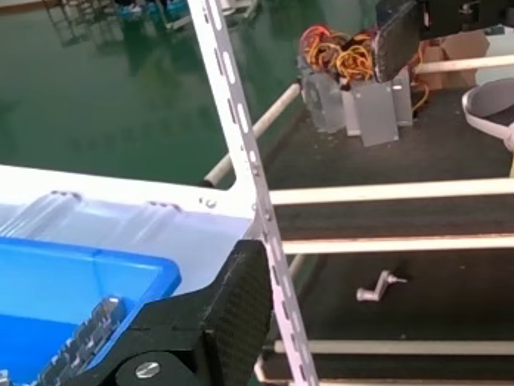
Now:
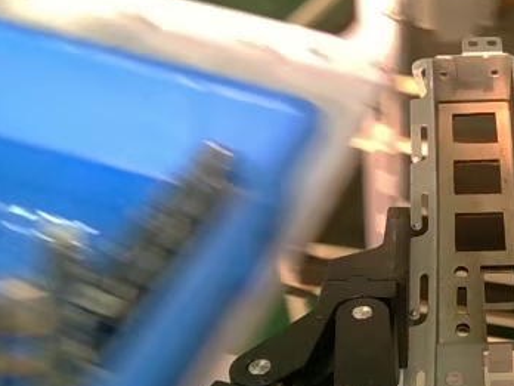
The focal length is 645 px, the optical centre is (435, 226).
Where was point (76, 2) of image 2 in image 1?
[18, 189]
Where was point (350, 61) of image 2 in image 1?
[232, 206]
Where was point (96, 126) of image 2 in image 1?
[24, 293]
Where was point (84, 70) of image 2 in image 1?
[12, 257]
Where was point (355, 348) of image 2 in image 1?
on the gripper
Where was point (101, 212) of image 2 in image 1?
[28, 354]
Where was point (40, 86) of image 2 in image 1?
out of view
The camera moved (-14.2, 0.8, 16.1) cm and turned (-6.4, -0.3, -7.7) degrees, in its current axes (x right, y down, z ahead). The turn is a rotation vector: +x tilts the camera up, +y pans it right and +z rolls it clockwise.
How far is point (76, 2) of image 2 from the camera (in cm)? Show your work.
Same point in image 1: (18, 189)
Lens distortion: too large to triangulate
Estimated depth ~ 54.1 cm
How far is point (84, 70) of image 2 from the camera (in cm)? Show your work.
Same point in image 1: (12, 257)
Lens distortion: too large to triangulate
Estimated depth ~ 35.4 cm
